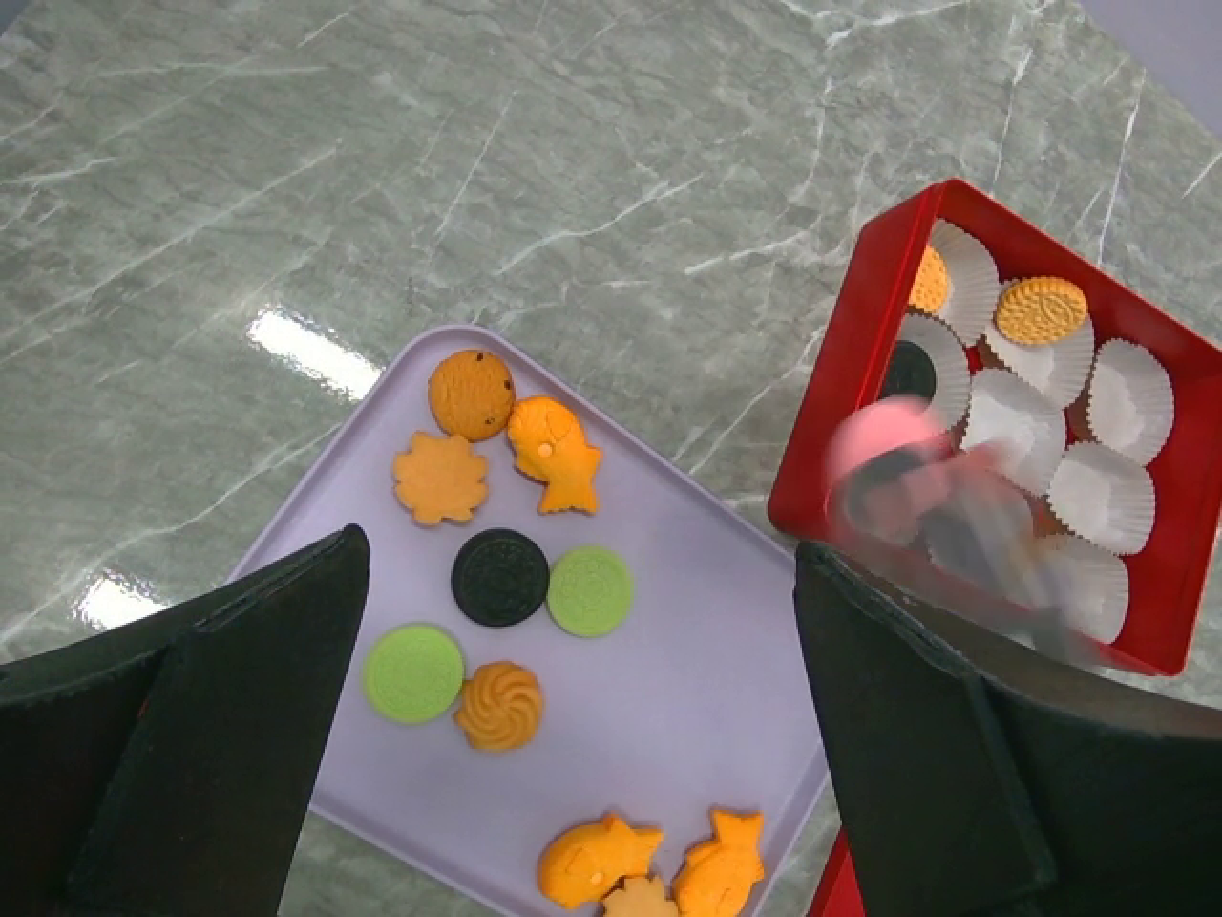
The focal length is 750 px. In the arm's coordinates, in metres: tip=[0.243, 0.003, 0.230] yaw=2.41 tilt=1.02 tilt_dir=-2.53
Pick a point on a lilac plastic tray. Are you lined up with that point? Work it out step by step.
Lilac plastic tray: at (707, 650)
Spot straight below the gripper: (442, 543)
Error right in the image ≈ 0.137 m
Error up in the image ≈ -0.054 m
Image right, in the arm's axes = (cos(yaw), sin(yaw)) = (cos(2.41), sin(2.41)) = (-0.744, 0.668)
Image up, in the arm's axes = (-sin(yaw), cos(yaw)) = (-0.668, -0.744)
Move = error right × image right + error up × image up = 0.137 × (-0.744, 0.668) + (-0.054) × (-0.668, -0.744) = (-0.066, 0.132) m
Target = tip + move = (0.243, 0.003) + (-0.066, 0.132) = (0.177, 0.135) m
Length of the move = √((-0.066)² + 0.132²) = 0.148 m
Lined up (within 0.02 m)? 0.148 ≥ 0.02, so no
